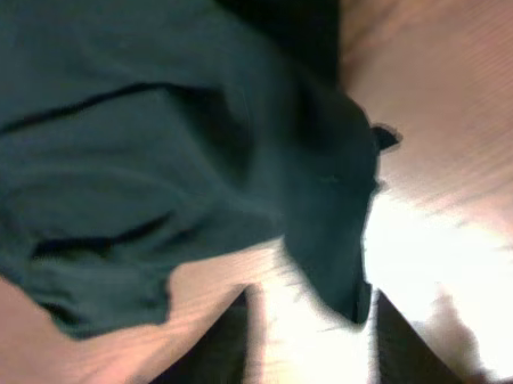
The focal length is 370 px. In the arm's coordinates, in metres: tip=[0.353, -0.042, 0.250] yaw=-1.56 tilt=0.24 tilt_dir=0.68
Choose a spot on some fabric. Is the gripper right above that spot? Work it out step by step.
Fabric: pixel (164, 144)
Where the gripper would land: (356, 149)
Offset right in the image ≈ -0.189 m
Offset up in the image ≈ 0.001 m
Image right, in the arm's axes = (cos(yaw), sin(yaw)) = (cos(-1.56), sin(-1.56)) = (0.011, -1.000)
Image up, in the arm's axes = (-sin(yaw), cos(yaw)) = (1.000, 0.011)
Move = offset right * image right + offset up * image up = -0.189 * (0.011, -1.000) + 0.001 * (1.000, 0.011) = (-0.001, 0.189) m
New position = tip + move = (0.353, -0.042) + (-0.001, 0.189) = (0.352, 0.147) m
Distance to move = sqrt((-0.001)^2 + 0.189^2) = 0.189 m
Lined up (within 0.02 m)? 0.189 >= 0.02, so no
